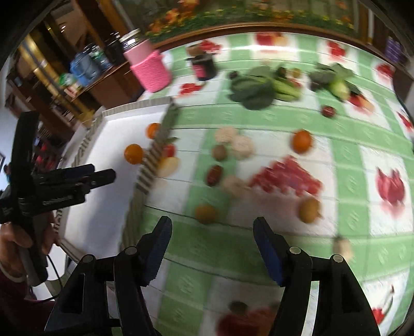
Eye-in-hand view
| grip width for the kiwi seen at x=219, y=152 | 21 millimetres. |
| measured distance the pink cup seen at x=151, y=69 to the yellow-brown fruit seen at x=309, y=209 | 412 millimetres. |
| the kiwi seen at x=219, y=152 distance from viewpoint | 202 millimetres. |
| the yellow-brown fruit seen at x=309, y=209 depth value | 138 millimetres. |
